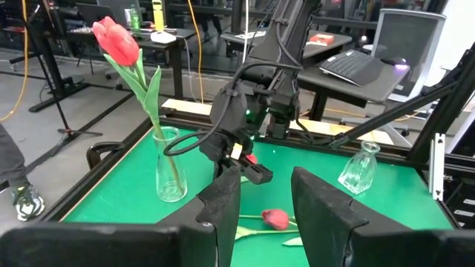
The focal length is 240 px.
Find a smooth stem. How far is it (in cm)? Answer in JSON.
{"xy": [157, 127], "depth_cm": 38.0}
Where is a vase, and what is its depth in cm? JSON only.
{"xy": [357, 175], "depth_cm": 51.1}
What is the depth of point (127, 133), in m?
2.091
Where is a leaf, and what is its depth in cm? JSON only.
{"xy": [294, 242], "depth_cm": 41.1}
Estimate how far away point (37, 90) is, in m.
2.632
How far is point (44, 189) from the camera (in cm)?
152.2
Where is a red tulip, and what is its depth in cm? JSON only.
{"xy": [117, 43], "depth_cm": 25.6}
